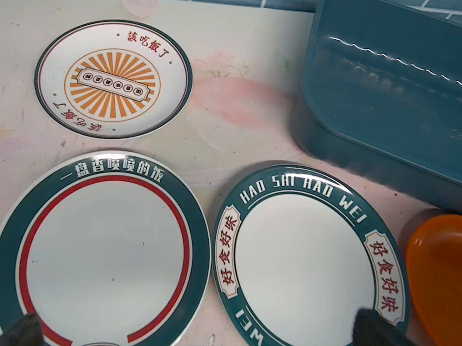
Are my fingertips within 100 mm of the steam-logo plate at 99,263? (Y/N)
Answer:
N
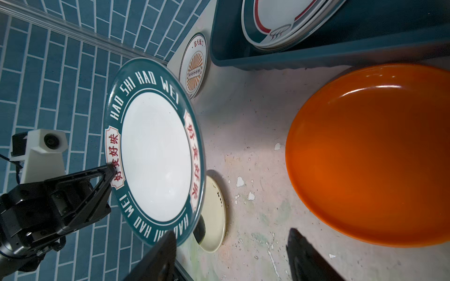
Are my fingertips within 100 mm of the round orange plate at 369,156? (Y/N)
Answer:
N
